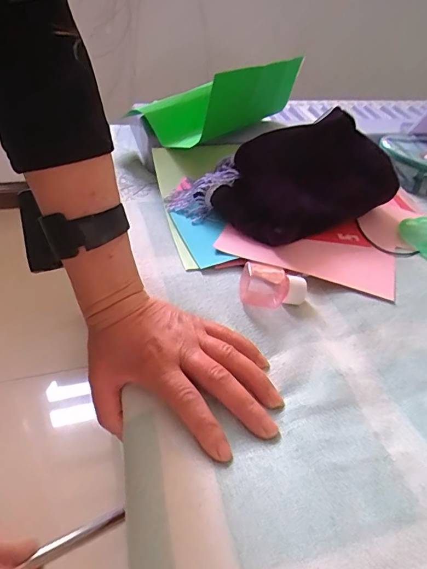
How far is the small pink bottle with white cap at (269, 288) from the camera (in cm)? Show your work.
Edges: (239, 281), (306, 295)
Actual span ~ 6.1 cm
Apparent span = sqrt((306 - 239)**2 + (295 - 281)**2) = 68 px
Focal length ~ 430 px
Distance from the camera = focal length * actual span / apparent span = 430 * 6.1 / 68 = 38.6 cm
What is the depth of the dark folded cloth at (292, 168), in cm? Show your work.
Edges: (217, 214), (380, 148)
Actual span ~ 20.3 cm
Apparent span = sqrt((380 - 217)**2 + (214 - 148)**2) = 176 px
Distance from the camera = focal length * actual span / apparent span = 430 * 20.3 / 176 = 49.6 cm
